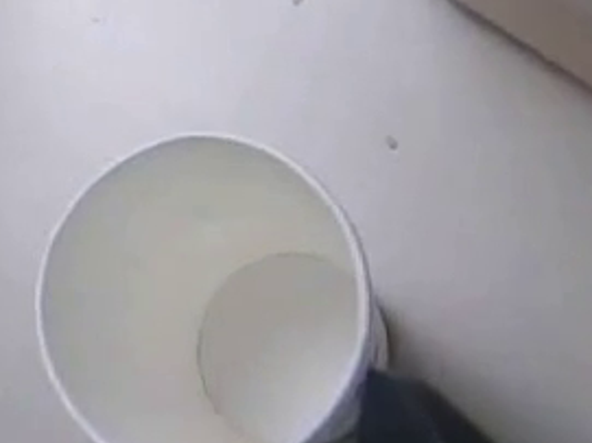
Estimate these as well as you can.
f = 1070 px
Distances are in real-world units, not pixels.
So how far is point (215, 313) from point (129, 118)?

7.1 centimeters

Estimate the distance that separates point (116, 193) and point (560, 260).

12.1 centimeters

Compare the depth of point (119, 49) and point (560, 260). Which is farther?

point (119, 49)

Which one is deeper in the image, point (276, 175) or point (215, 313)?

point (215, 313)

